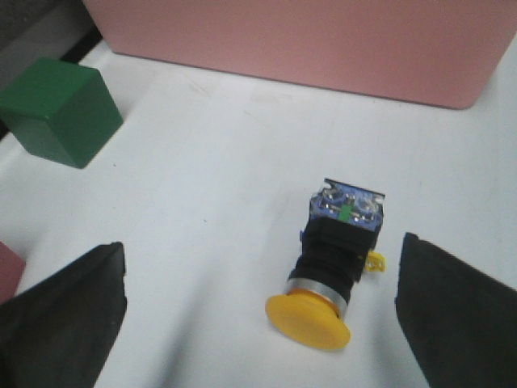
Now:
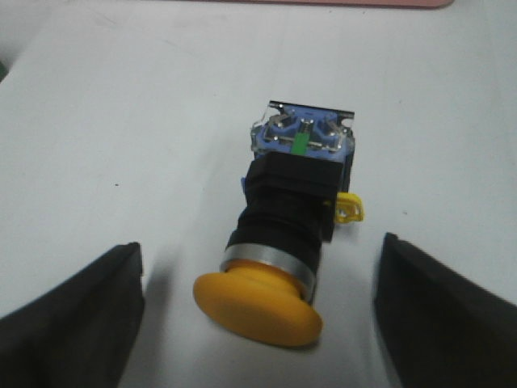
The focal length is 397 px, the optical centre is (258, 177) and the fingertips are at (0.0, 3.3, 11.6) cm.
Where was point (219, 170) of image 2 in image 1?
[280, 220]
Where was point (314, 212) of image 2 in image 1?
[350, 262]
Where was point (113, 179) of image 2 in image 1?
[202, 215]
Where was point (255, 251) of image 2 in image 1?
[310, 284]
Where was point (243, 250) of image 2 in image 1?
[301, 283]
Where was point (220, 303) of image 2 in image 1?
[282, 315]
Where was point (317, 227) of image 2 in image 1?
[352, 272]
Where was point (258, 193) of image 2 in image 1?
[312, 244]
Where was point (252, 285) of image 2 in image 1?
[306, 306]
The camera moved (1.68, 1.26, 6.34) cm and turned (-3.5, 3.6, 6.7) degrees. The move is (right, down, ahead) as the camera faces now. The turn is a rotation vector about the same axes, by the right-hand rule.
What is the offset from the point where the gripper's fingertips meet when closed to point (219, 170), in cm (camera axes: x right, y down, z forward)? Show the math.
In image 1: (280, 220)
Lens distortion: small
Corrected for the turn = (280, 220) rotated by (3.5, -3.6, -6.7) degrees = (258, 194)
Shift in x = 258 - 219 = 39 px
Pixels from centre = 258 - 258 = 0 px
Depth = (focal length × move right - pixels from centre × move ahead) / shift = (397 × 1.68 - 0 × 6.34) / 39 = (666.96 - 0) / 39 = 666.96 / 39 = 17.1 cm
Right of the camera = (x - centre x) × depth / focal length = (219 - 258) × 17.1 / 397 = -1.7 cm
Down from the camera = (y - centre y) × depth / focal length = (170 - 177) × 17.1 / 397 = -0.3 cm
From the fingertips = (right, down, depth) - fingertips = (-1.7, -0.3, 17.1) - (0.0, 3.3, 11.6) = (-1.7, -3.6, 5.5) cm
Is that point where the fingertips would close? no
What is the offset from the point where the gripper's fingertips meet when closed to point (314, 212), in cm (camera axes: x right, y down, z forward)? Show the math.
In image 1: (350, 262)
Lens distortion: small
Corrected for the turn = (350, 262) rotated by (3.5, -3.6, -6.7) degrees = (331, 226)
Shift in x = 331 - 314 = 17 px
Pixels from centre = 331 - 258 = 73 px
Depth = (focal length × move right - pixels from centre × move ahead) / shift = (397 × 1.68 - 73 × 6.34) / 17 = (666.96 - 462.82) / 17 = 204.14 / 17 = 12.0 cm
Right of the camera = (x - centre x) × depth / focal length = (314 - 258) × 12.0 / 397 = 1.7 cm
Down from the camera = (y - centre y) × depth / focal length = (212 - 177) × 12.0 / 397 = 1.1 cm
From the fingertips = (right, down, depth) - fingertips = (1.7, 1.1, 12.0) - (0.0, 3.3, 11.6) = (1.7, -2.2, 0.4) cm
Is that point where the fingertips would close? no
